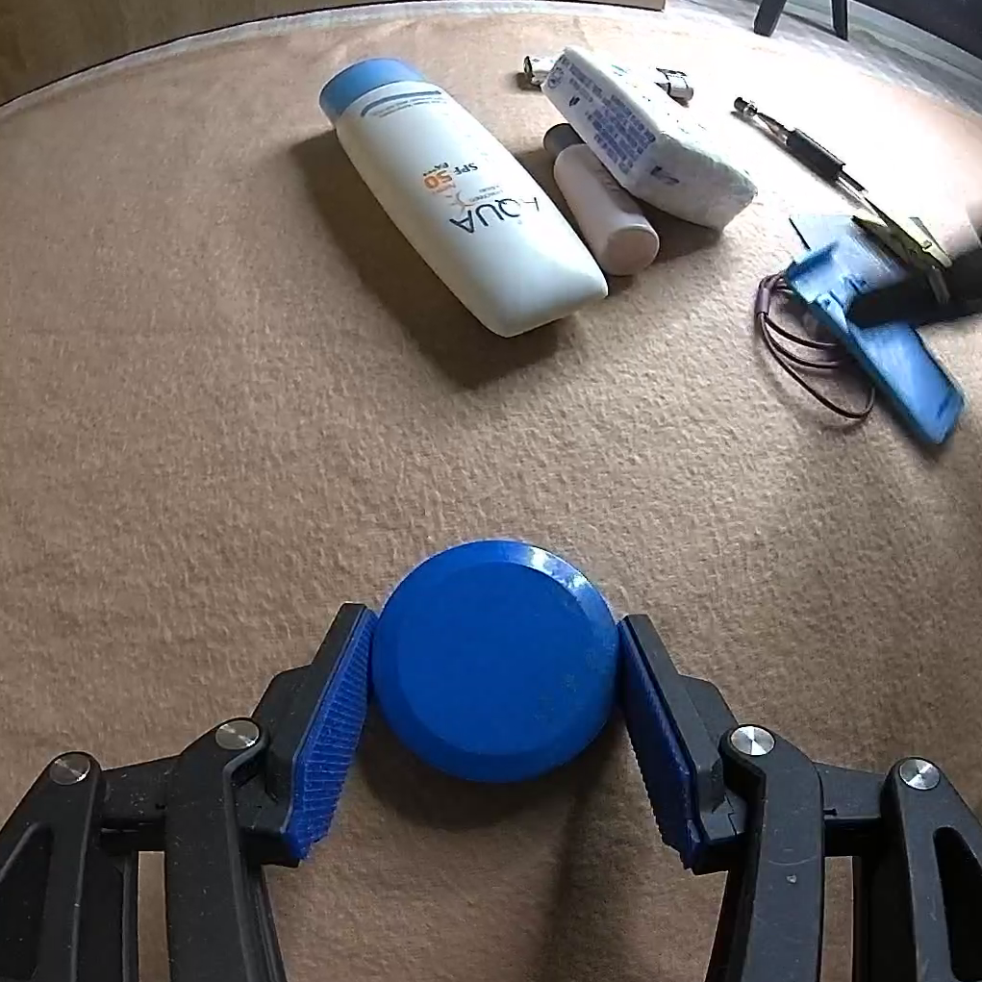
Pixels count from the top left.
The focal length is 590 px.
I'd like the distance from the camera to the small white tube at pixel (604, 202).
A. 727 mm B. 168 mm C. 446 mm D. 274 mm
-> B
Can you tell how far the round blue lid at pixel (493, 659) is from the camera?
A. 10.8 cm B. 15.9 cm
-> A
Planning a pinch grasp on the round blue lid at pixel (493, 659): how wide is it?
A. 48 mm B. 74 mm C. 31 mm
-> A
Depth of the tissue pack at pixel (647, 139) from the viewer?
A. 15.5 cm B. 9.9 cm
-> A
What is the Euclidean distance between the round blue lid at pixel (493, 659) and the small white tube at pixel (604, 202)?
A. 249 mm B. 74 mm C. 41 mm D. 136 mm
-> D
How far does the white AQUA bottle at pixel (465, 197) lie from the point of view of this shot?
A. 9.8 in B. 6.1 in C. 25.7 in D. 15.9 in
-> B
